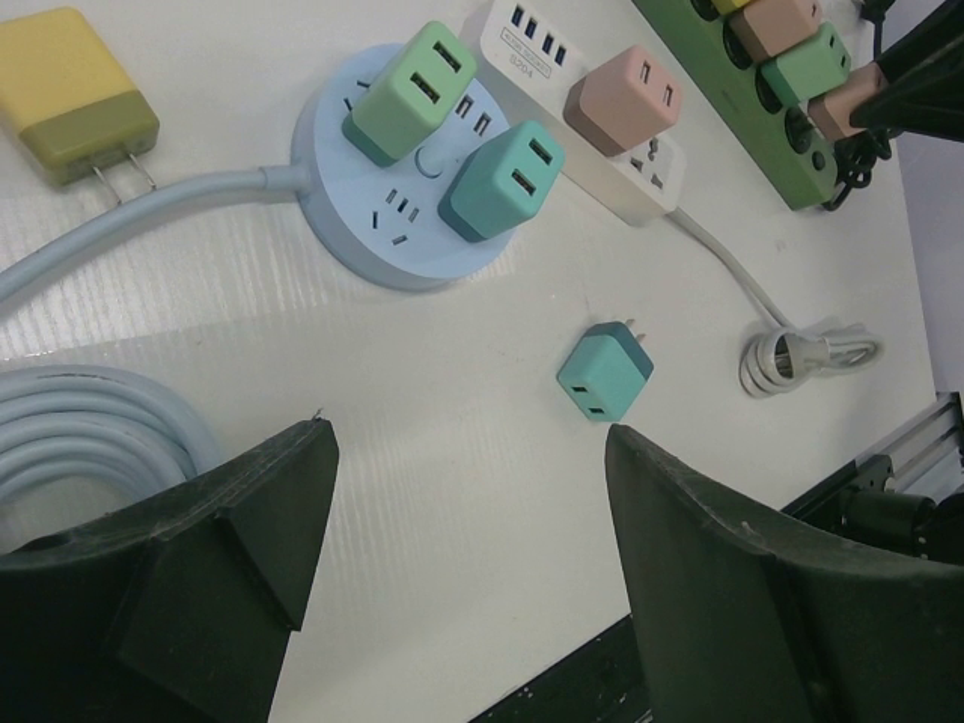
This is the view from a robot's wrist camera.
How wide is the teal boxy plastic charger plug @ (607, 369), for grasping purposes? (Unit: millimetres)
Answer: 45 mm.
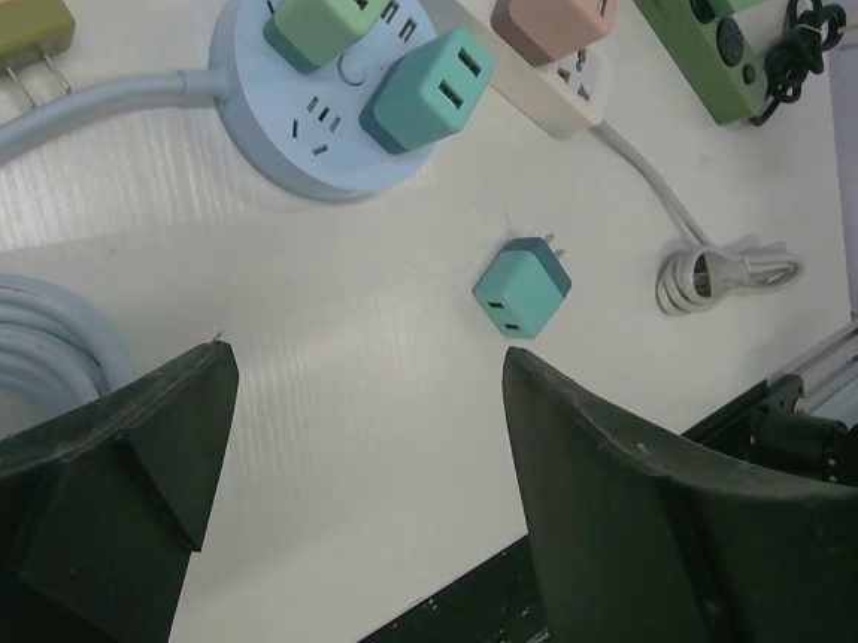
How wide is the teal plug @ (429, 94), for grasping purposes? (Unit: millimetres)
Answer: 56 mm.
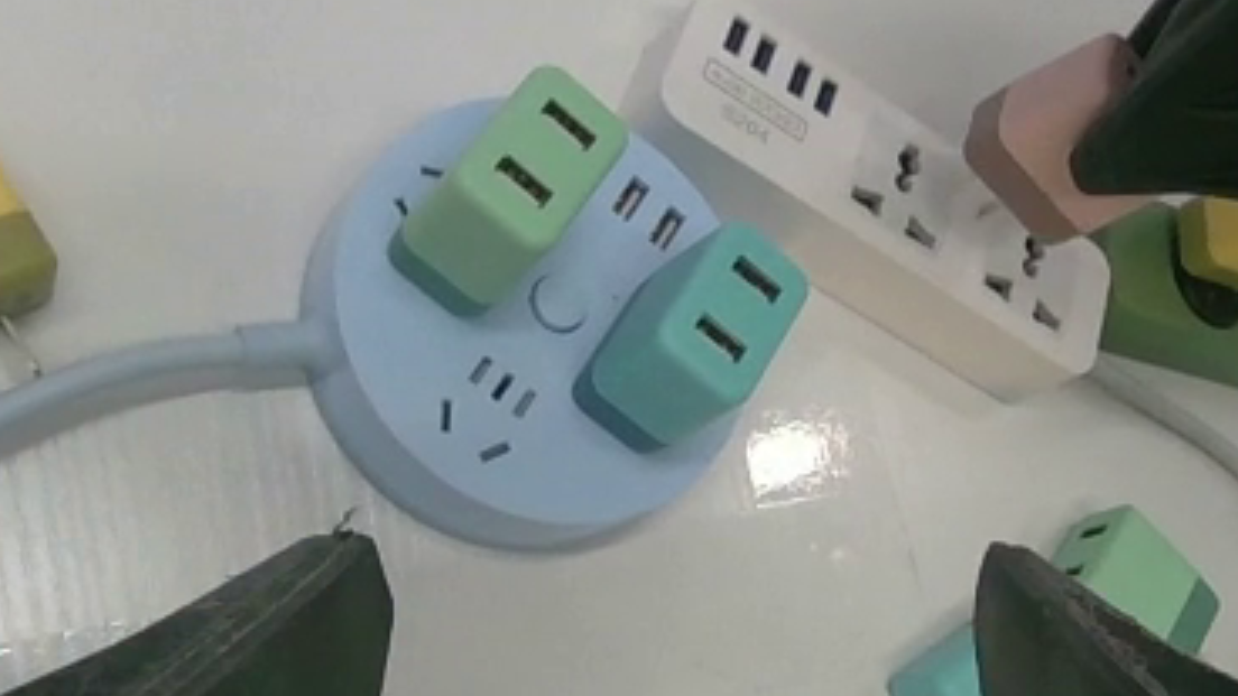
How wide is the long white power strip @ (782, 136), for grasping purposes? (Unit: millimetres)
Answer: 57 mm.
